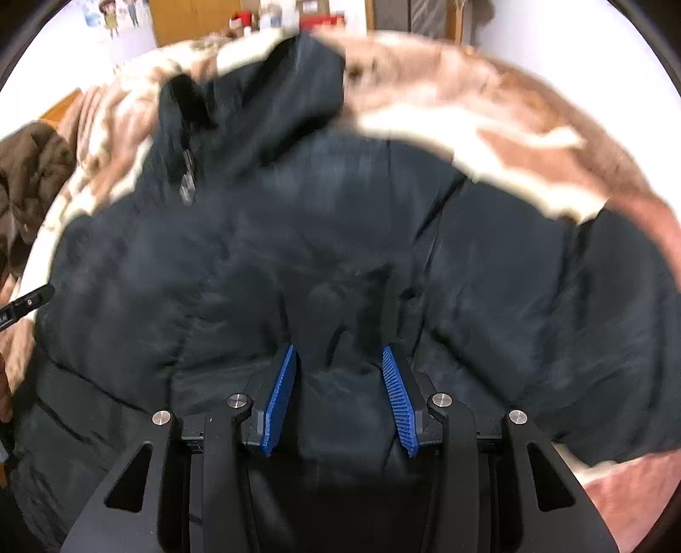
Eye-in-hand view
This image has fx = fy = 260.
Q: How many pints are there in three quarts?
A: Six pints
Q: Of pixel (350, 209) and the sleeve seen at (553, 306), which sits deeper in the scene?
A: pixel (350, 209)
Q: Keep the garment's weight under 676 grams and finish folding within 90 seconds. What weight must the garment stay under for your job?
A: The garment must stay under 676 grams.
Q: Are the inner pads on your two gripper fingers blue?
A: Yes, they are blue.
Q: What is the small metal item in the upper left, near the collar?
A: A zipper pull
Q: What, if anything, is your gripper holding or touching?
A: The fingers are apart at the black padded jacket, with no clear grip on it.
